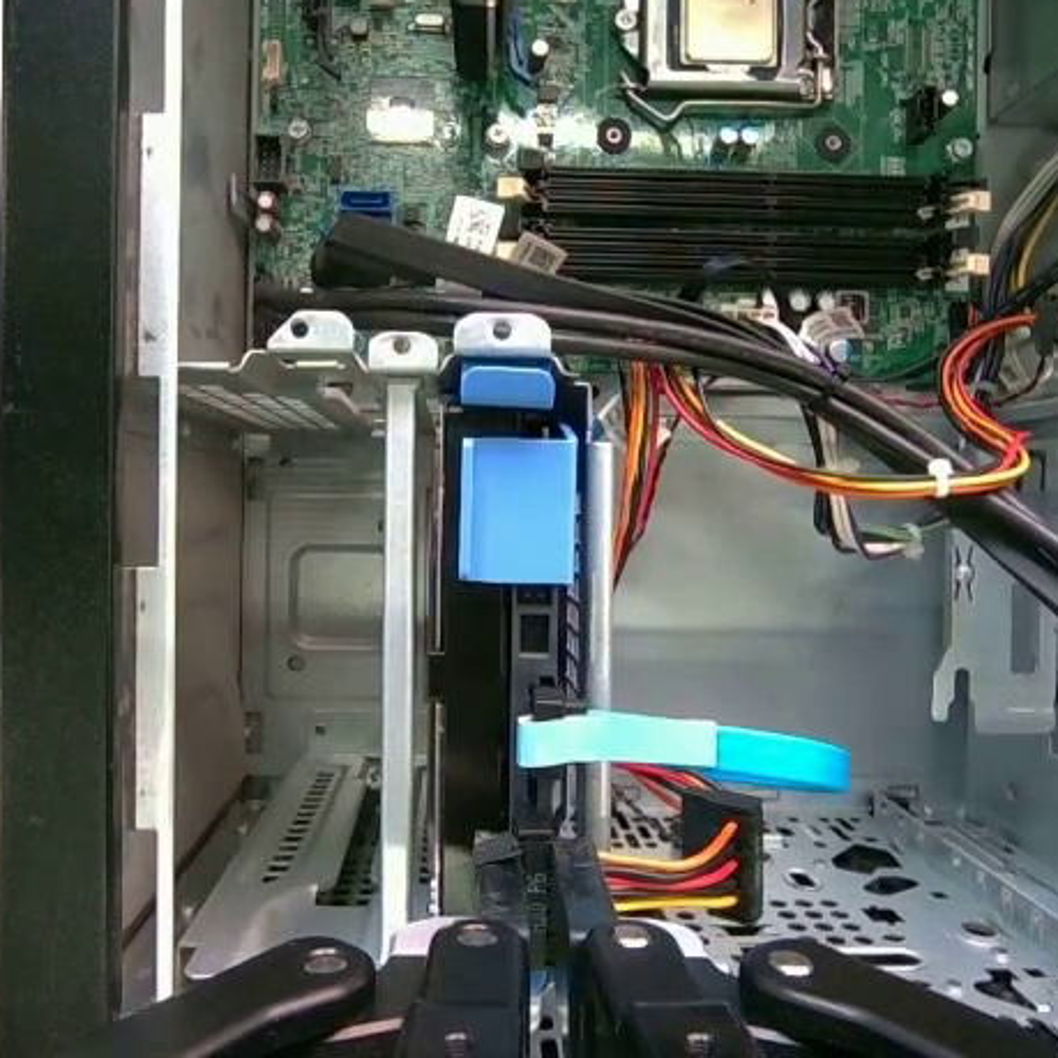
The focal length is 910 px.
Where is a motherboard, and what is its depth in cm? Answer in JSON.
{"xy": [662, 118], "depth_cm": 30.5}
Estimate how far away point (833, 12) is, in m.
0.307
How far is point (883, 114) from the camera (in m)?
0.309
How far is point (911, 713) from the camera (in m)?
0.327
